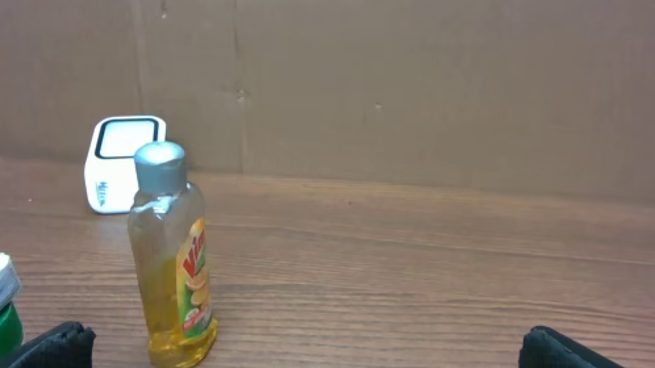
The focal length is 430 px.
To grab the yellow bottle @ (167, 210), do I steer left or right? Relative to the gripper, the yellow bottle is on the left.
What is the forward (approach-axis) distance from the jaw tips to the yellow bottle? The approach-axis offset between the TCP and the yellow bottle is 0.168 metres.
